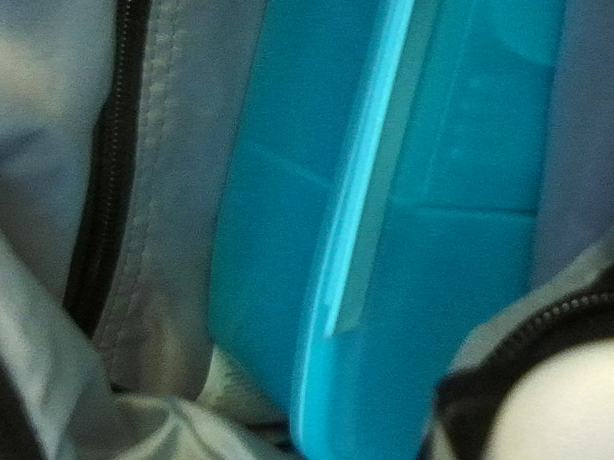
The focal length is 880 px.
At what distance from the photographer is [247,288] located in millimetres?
263

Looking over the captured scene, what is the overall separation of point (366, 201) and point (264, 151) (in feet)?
0.169

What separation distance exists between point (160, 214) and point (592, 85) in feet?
0.421

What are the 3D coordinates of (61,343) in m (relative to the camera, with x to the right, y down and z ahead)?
(-0.050, 0.023, 0.189)

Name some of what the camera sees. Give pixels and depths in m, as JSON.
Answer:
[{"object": "lunch box", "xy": [454, 101], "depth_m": 0.217}]

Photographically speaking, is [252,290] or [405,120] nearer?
[405,120]

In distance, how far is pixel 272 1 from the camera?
25.8 cm

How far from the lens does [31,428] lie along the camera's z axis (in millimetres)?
187

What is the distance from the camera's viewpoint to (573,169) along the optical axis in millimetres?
216

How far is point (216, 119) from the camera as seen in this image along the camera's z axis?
26.3 centimetres

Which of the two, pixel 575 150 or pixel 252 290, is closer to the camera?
pixel 575 150

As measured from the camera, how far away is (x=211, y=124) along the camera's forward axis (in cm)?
26.3

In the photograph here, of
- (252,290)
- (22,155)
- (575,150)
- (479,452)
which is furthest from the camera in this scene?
(252,290)

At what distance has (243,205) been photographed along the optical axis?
265 mm

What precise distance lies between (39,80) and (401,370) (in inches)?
4.92

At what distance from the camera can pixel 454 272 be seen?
0.237 metres

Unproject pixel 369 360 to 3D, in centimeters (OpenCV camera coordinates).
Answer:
(1.7, 3.4, 23.6)

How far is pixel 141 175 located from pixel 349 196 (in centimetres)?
6.8
